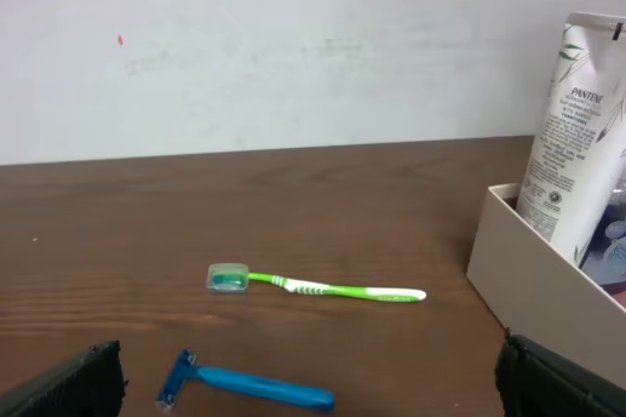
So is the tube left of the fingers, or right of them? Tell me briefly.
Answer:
Right for the tube.
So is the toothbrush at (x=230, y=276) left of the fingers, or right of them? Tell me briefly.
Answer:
Left for the toothbrush at (x=230, y=276).
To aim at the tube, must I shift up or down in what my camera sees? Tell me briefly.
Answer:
The gripper should go up.
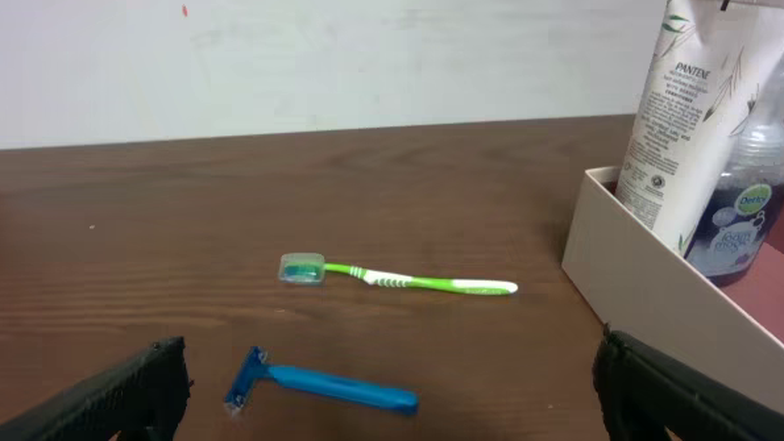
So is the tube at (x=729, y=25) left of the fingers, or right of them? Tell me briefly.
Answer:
Right for the tube.
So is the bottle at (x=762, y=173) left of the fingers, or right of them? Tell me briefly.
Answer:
Right for the bottle at (x=762, y=173).
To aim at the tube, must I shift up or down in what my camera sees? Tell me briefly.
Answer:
The gripper should go up.
